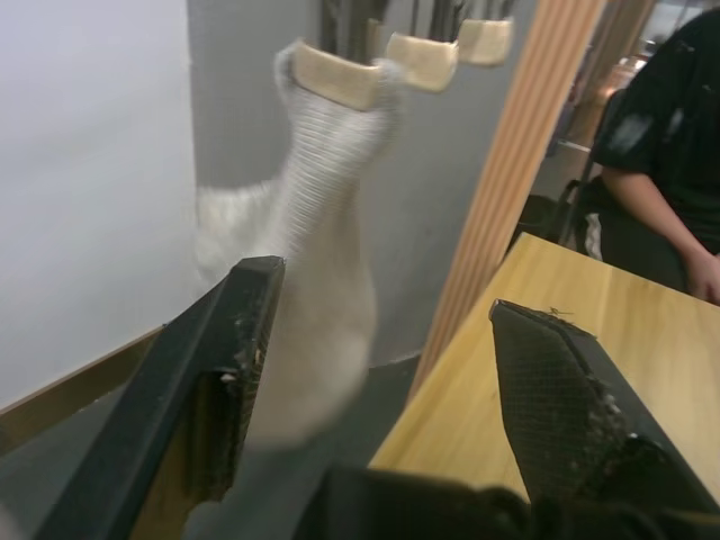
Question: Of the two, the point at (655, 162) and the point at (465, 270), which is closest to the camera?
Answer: point at (465, 270)

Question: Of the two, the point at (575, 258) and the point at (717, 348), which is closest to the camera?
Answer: point at (717, 348)

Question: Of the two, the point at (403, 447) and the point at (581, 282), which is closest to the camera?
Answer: point at (403, 447)

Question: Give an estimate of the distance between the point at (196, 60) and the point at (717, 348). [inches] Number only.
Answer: 32.2

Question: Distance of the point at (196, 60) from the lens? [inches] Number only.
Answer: 29.9

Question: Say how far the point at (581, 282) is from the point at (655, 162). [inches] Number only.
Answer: 24.9

